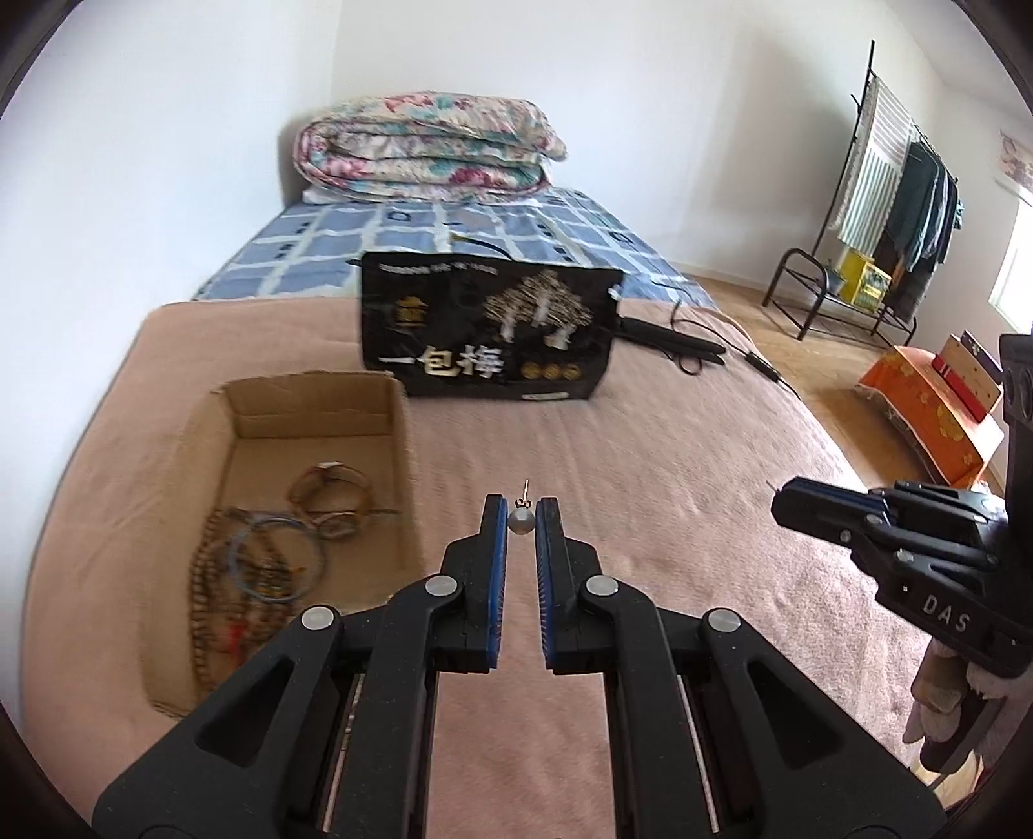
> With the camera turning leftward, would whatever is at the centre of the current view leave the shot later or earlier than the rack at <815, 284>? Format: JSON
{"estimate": "later"}
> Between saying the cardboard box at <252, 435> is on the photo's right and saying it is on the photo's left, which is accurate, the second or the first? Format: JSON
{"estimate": "the second"}
